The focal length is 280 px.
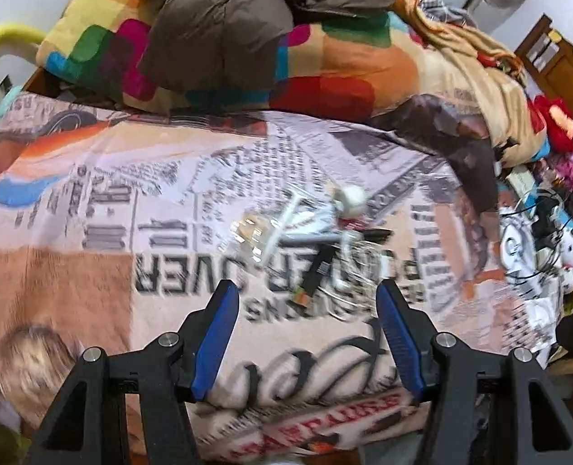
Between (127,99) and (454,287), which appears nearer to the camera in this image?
(454,287)

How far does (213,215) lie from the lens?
0.298 m

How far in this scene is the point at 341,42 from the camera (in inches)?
14.37

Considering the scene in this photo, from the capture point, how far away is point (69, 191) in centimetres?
26.3

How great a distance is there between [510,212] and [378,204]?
0.468 metres

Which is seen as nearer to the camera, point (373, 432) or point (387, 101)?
point (373, 432)

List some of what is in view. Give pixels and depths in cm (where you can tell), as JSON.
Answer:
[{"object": "brown jacket", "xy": [226, 10], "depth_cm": 23.1}, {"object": "cable clutter", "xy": [364, 264]}, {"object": "newspaper-print blanket", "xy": [81, 218], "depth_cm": 26.6}]

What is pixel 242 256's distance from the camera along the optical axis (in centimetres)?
28.7

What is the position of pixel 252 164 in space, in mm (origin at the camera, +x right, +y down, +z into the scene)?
(-42, -82, 330)

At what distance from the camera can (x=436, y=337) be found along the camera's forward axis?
7.6cm

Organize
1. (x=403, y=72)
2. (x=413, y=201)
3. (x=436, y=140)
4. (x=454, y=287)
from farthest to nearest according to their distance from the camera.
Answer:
(x=436, y=140), (x=403, y=72), (x=413, y=201), (x=454, y=287)

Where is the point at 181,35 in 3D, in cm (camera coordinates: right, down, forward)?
(-12.8, -22.5, 24.7)

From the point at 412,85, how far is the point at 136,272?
0.497 meters

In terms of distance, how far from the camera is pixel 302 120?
0.407 meters

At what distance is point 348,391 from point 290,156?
0.939ft

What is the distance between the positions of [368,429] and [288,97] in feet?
1.650

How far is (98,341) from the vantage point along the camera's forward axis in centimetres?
22.3

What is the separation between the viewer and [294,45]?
35.2 cm
